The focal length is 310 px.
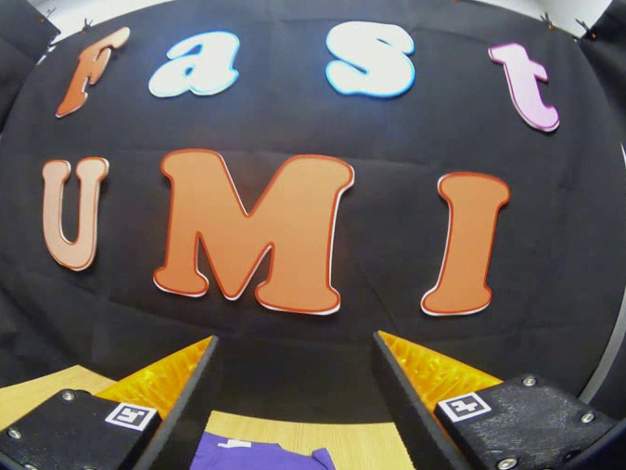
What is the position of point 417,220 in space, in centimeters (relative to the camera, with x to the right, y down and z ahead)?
(18.3, -2.6, 49.6)

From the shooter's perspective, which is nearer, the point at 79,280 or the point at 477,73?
the point at 477,73

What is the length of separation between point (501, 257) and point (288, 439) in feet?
2.066

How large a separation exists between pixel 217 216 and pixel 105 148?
0.326 meters

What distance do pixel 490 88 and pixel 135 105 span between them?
756 mm

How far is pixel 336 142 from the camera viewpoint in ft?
1.593

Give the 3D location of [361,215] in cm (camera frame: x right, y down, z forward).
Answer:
(8.1, -3.5, 49.4)

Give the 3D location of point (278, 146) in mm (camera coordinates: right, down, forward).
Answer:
(-57, -171, 487)

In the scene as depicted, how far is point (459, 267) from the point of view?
506 mm

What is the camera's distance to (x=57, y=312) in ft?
1.785

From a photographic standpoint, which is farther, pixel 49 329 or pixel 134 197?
pixel 49 329

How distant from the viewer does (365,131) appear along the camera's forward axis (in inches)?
19.05

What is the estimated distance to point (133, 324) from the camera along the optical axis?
53.9cm

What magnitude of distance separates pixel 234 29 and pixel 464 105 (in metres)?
0.520

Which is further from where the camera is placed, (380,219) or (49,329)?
(49,329)

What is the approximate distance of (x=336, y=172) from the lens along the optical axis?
19.05 inches

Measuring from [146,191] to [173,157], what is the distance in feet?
0.309

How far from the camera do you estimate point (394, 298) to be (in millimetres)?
514

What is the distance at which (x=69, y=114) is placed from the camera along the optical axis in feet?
1.650

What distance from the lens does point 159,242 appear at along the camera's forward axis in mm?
507

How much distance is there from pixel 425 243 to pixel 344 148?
0.235 metres
